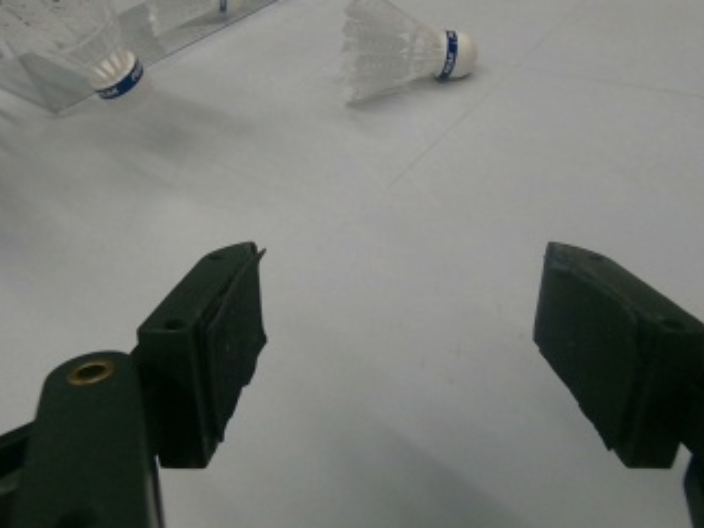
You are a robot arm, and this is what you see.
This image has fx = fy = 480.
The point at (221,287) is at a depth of 8 cm.
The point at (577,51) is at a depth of 29 cm.
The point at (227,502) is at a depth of 13 cm.
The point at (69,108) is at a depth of 34 cm.
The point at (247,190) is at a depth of 24 cm.
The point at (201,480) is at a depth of 14 cm.
